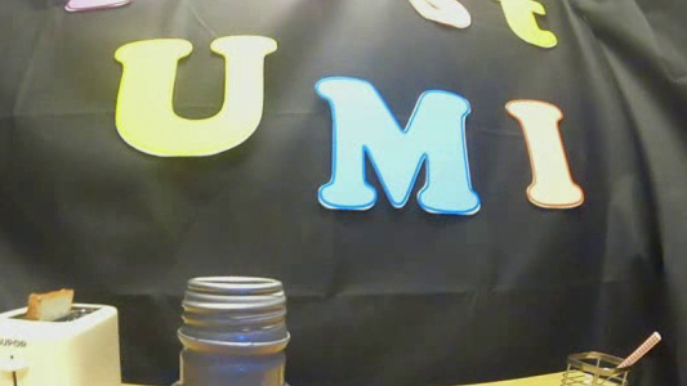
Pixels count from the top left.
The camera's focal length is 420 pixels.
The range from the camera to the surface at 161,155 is 66.6 centimeters.
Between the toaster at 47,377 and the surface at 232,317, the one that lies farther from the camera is the toaster at 47,377.
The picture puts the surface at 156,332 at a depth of 59.7 centimeters.
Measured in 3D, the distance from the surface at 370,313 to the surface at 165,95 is 56.9 centimeters.
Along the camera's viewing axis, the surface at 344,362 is 66.0 centimeters out.
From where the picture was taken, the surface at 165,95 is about 70.2 centimeters away.
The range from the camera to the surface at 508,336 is 75.8 centimeters.
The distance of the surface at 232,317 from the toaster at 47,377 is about 32.7 centimeters.
